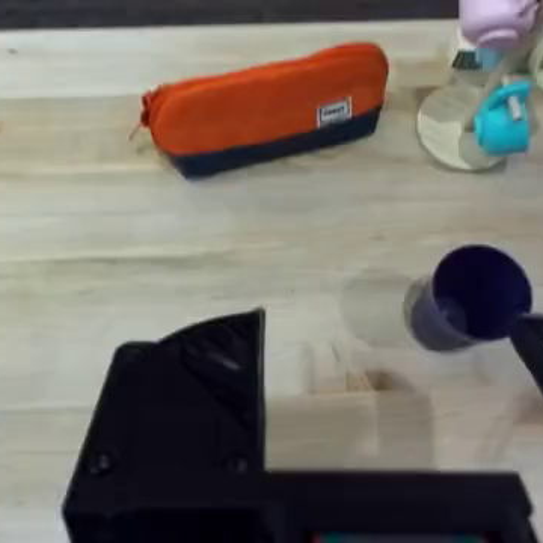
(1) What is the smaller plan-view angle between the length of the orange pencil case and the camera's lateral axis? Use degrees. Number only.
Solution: 14
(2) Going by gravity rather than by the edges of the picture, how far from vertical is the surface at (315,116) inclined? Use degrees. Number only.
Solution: 23
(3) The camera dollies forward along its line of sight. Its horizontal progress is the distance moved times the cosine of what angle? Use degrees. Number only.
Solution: 71
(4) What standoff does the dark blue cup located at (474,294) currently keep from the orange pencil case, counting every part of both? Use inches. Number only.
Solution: 6.6
